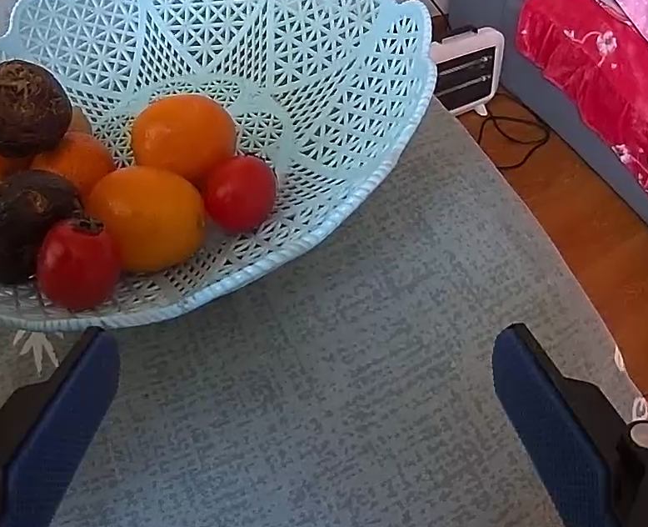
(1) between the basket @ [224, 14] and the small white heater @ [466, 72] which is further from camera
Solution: The small white heater.
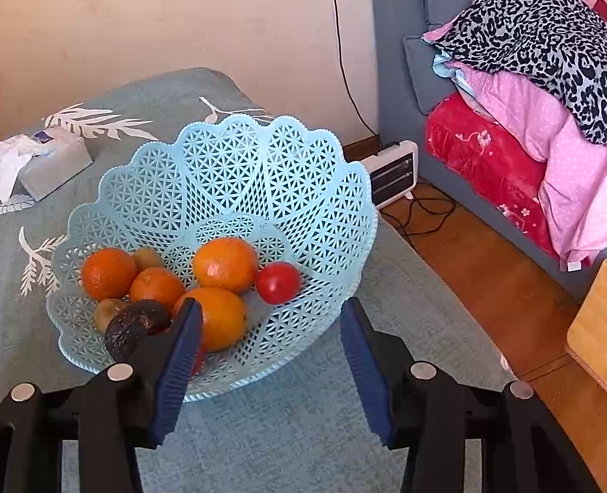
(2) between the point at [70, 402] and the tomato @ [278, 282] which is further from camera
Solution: The tomato @ [278, 282].
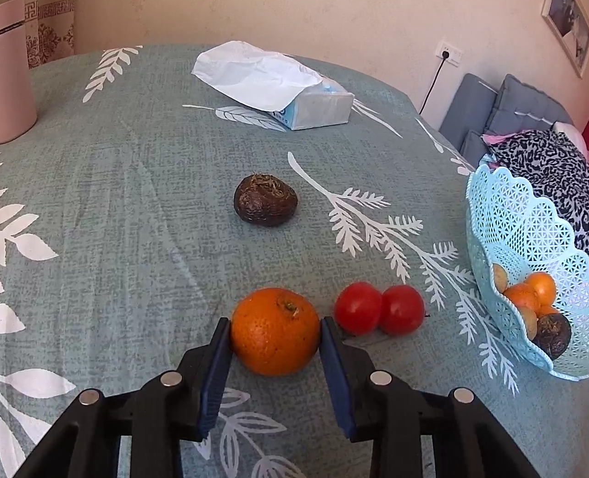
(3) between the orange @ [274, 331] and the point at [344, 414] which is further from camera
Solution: The orange @ [274, 331].
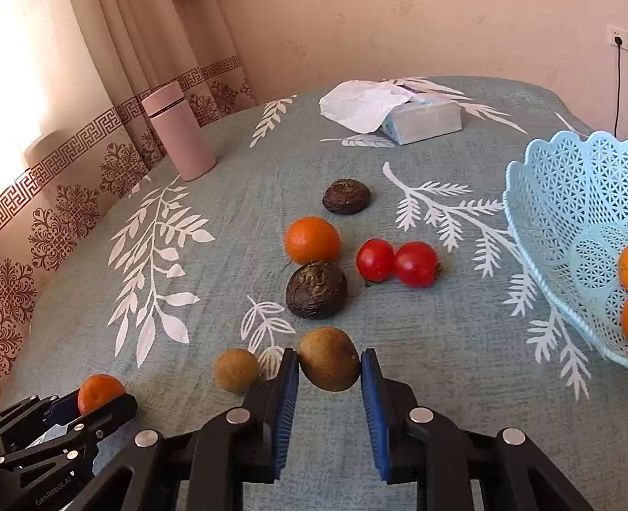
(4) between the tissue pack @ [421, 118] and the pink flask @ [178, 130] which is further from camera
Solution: The pink flask.
